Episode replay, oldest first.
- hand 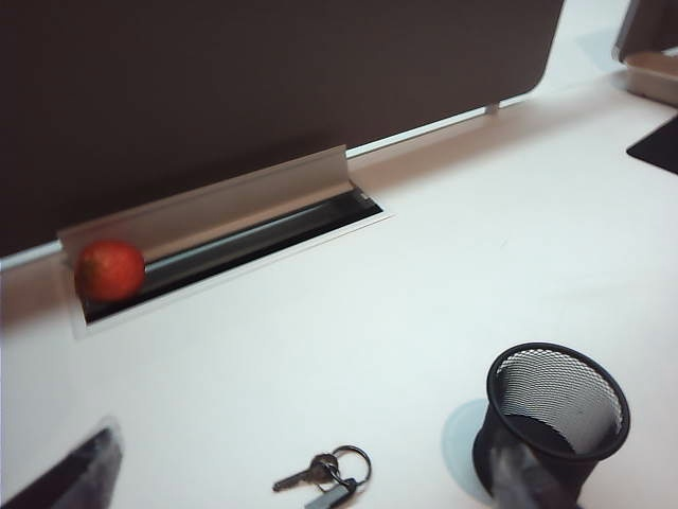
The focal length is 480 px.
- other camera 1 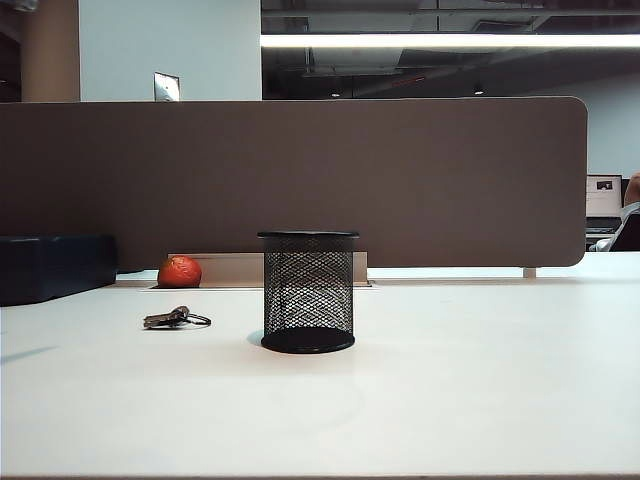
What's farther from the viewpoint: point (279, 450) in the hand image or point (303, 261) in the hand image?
Point (303, 261) in the hand image lies farther out.

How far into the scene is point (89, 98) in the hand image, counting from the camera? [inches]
Point (89, 98) in the hand image sits about 19.8 inches away.

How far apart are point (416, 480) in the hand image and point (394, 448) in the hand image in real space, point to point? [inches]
The distance is about 1.2 inches.

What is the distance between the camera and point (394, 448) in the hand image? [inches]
Its depth is about 15.8 inches.

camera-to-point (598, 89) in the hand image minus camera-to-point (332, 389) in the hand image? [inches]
18.6 inches, approximately.

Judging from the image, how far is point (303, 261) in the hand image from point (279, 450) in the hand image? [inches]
Close to 9.2 inches.

